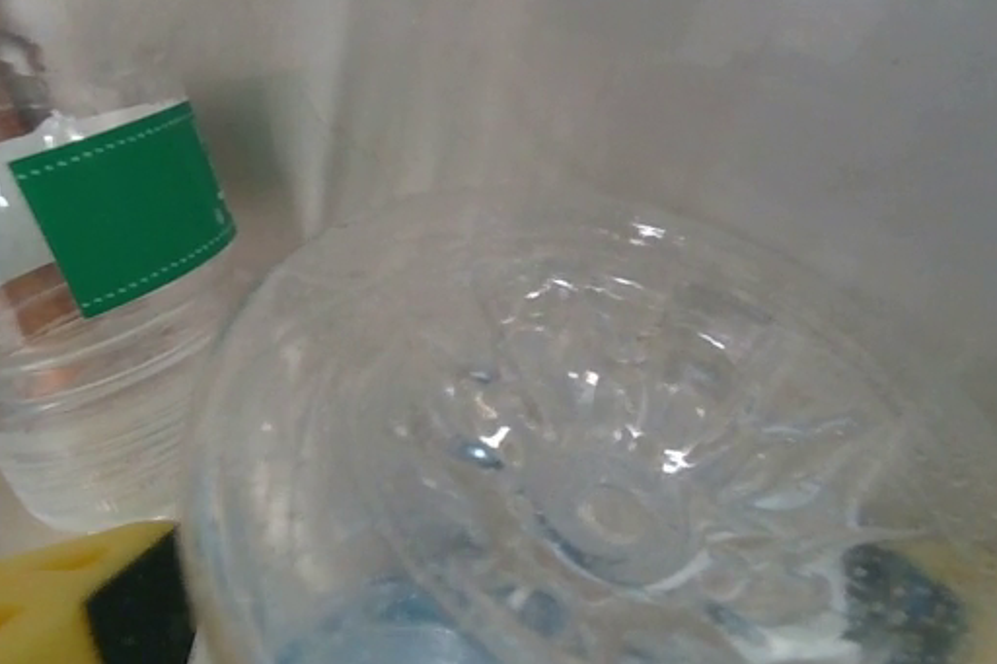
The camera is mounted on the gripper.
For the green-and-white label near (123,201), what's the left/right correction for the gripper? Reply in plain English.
In the left-right direction, the green-and-white label near (123,201) is displaced from the claw by 4.6cm left.

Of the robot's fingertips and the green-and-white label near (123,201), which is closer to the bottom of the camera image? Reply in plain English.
The robot's fingertips are closer to the bottom edge than the green-and-white label near (123,201).

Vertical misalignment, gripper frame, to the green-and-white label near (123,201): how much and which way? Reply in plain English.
Seen from the wrist camera, the green-and-white label near (123,201) sits off the gripper axis vertically, at 4.2cm up.

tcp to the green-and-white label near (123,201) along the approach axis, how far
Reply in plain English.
In the gripper's forward direction, the gap from the tips to the green-and-white label near (123,201) measures 1.3cm.

